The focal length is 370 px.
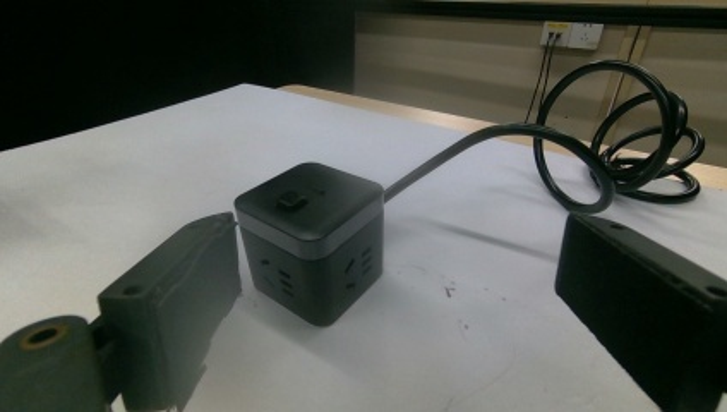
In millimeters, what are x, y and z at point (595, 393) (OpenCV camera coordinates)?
(98, 79, 155)

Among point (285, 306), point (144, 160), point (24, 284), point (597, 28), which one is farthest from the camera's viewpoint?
point (597, 28)

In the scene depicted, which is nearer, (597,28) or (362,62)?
(597,28)

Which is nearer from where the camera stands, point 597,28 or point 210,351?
point 210,351

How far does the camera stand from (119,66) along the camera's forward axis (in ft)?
2.25

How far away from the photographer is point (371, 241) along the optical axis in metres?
0.20

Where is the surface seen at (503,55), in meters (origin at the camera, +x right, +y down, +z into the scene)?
(0.494, -0.527, 1.307)

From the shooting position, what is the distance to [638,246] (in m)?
0.07

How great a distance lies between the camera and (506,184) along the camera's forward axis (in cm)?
30.4

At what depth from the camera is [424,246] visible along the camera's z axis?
0.24 metres

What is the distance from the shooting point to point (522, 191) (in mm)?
293

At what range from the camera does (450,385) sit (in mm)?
161

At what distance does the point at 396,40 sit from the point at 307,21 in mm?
533

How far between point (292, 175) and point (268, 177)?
5.01 inches

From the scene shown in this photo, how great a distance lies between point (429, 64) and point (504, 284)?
4.611 ft

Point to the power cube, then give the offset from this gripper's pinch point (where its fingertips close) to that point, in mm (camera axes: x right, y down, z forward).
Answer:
[311,241], offset (-31, 9, 48)

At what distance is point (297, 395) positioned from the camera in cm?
15.9

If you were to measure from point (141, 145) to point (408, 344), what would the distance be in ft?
1.19
